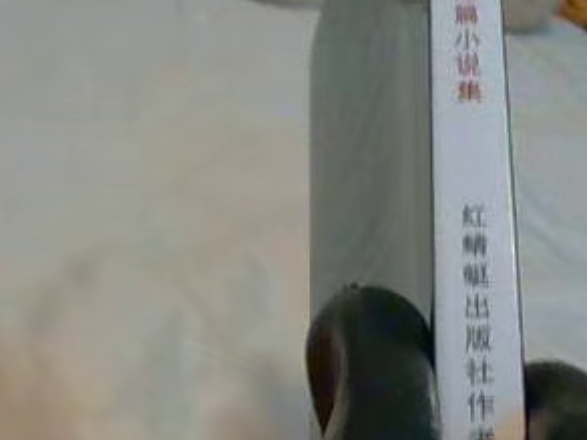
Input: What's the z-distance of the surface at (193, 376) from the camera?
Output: 0.360 meters
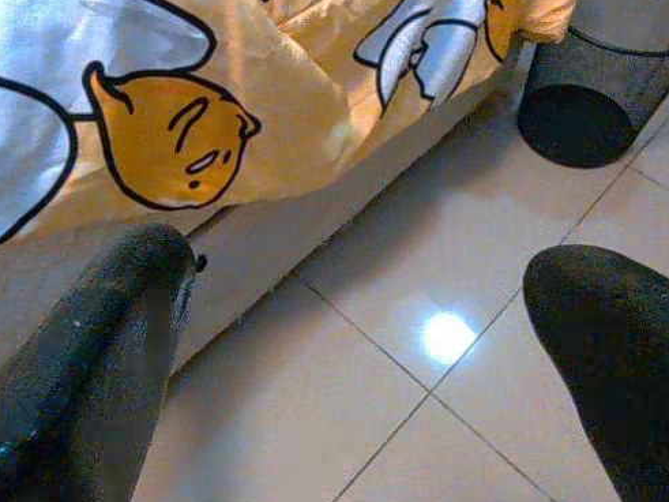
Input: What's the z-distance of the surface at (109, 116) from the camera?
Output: 0.356 meters
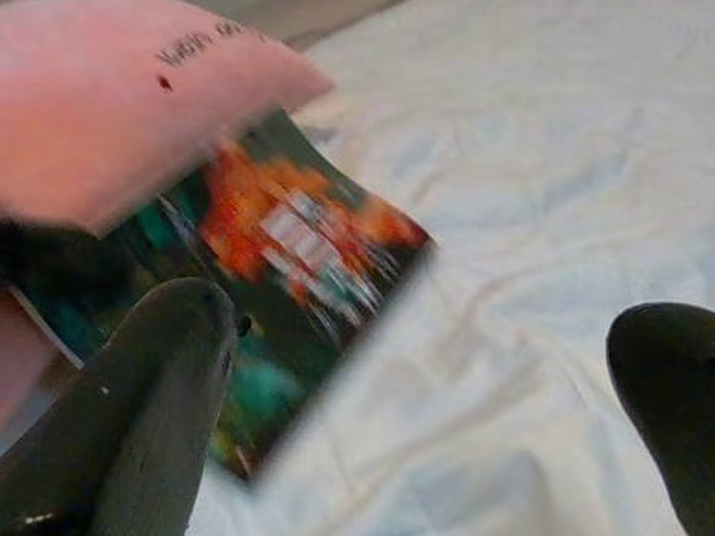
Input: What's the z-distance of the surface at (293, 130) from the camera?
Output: 0.466 meters
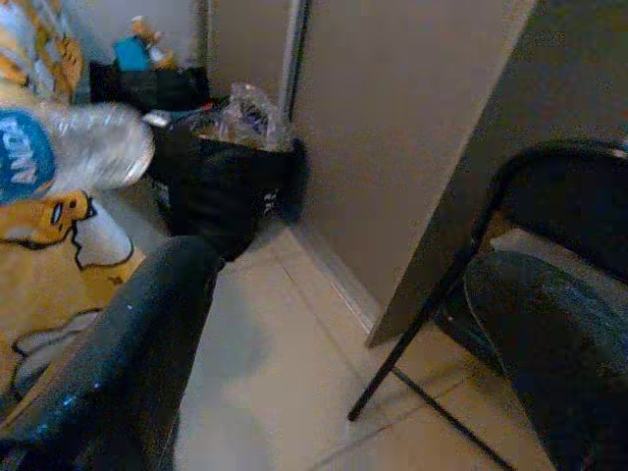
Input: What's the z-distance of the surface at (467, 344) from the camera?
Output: 0.656 meters
